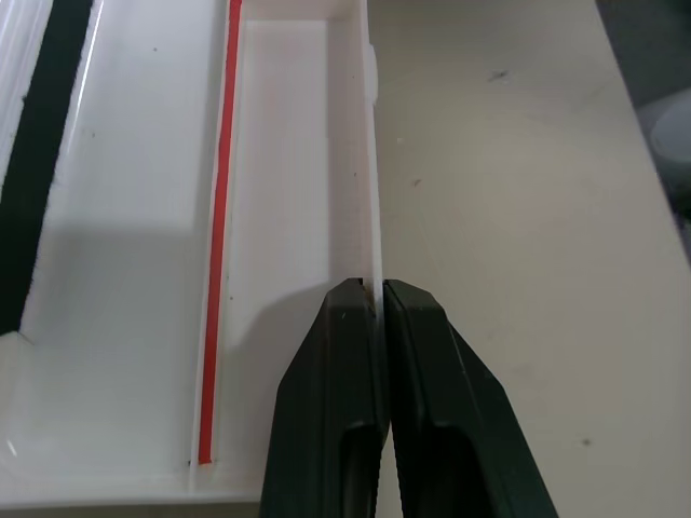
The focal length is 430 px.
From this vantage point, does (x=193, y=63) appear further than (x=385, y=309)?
Yes

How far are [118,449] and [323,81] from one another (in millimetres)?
111

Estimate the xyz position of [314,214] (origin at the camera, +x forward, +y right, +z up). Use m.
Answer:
(0.113, -0.008, 0.012)

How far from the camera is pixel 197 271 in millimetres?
105

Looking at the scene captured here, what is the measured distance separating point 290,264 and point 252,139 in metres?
0.039

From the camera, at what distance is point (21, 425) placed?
9.0cm

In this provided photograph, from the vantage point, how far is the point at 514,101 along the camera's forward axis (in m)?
0.143

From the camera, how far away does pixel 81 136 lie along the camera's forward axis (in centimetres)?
11.4

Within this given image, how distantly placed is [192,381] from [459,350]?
0.197ft

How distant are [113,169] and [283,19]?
74 mm

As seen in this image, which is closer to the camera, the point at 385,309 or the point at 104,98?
the point at 385,309

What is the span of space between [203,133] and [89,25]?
0.050 m

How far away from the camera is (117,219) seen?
10.6cm

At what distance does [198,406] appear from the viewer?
3.65 inches

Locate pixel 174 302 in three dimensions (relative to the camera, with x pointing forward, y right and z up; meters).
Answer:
(0.101, -0.041, -0.010)

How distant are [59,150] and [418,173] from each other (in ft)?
0.332

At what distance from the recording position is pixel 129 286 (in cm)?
10.2

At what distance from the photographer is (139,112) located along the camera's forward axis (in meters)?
0.117

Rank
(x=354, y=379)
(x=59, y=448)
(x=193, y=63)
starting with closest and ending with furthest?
(x=354, y=379) < (x=59, y=448) < (x=193, y=63)

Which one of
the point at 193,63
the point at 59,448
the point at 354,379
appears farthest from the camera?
the point at 193,63

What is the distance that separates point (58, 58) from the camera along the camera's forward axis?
11.5 cm

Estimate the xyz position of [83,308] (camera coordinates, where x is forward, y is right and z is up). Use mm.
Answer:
(101, -63, -11)

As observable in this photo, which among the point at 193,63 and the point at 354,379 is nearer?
the point at 354,379
